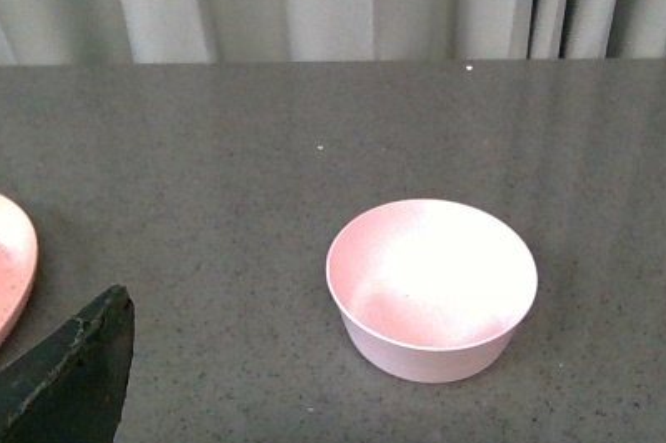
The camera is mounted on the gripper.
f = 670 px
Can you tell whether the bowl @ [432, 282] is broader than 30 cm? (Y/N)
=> N
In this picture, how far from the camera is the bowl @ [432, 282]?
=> Close to 0.442 m.
